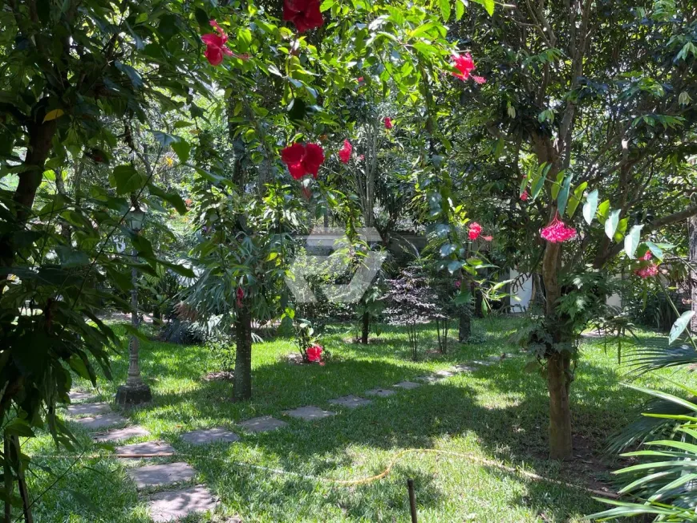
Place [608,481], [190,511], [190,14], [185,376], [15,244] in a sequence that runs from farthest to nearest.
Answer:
[185,376] → [608,481] → [190,511] → [190,14] → [15,244]

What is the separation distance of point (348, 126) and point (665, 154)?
2762 mm

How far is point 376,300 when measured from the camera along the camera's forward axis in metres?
8.30

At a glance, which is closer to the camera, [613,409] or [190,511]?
[190,511]

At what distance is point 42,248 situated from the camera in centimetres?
75

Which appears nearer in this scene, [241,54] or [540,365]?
[241,54]

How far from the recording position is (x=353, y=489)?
3189 mm

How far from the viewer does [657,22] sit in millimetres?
3232

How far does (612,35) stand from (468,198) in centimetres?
160

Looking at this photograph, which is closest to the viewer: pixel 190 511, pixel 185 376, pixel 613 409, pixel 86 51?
pixel 86 51

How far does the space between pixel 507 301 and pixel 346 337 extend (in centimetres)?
446

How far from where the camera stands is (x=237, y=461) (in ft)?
11.8

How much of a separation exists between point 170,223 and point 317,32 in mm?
4905

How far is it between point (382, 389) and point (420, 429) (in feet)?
4.86

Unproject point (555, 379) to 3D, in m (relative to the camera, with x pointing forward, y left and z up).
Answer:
(3.80, -1.48, -0.84)

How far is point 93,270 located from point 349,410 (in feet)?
14.7

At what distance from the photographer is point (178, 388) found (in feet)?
18.9

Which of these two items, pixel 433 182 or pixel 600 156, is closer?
pixel 433 182

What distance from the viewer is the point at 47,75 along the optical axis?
80cm

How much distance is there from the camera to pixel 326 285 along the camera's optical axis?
7.99 meters

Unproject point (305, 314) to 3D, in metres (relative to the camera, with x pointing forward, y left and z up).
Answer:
(7.53, 0.61, -0.75)

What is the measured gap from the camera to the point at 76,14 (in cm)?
88

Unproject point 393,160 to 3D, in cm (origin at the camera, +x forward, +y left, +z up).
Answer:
(960, -81, 182)
